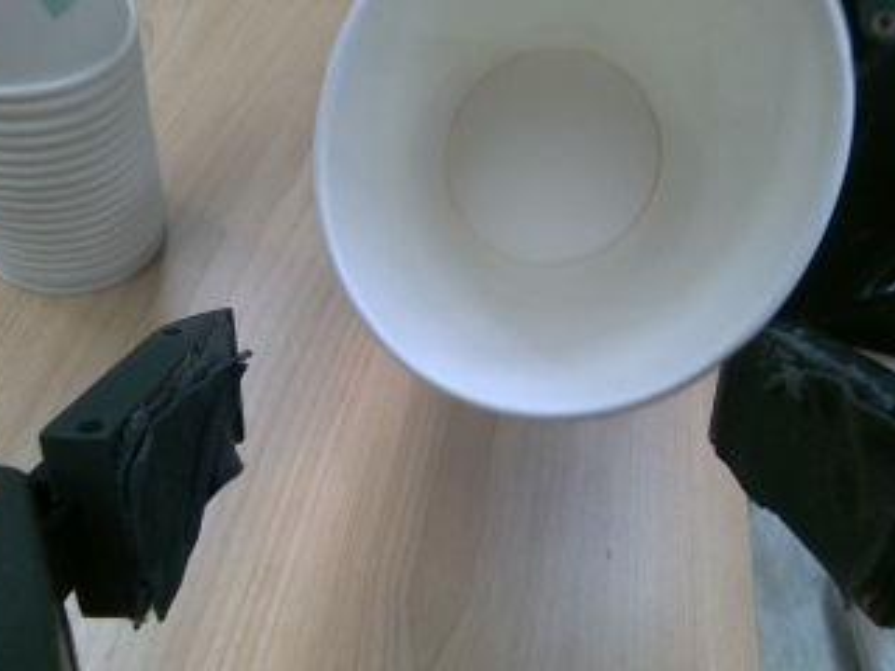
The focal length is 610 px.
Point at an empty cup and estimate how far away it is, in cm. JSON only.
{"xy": [552, 183], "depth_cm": 11.2}
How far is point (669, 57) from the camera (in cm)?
9.7
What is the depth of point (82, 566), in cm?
7.0
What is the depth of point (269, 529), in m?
0.209
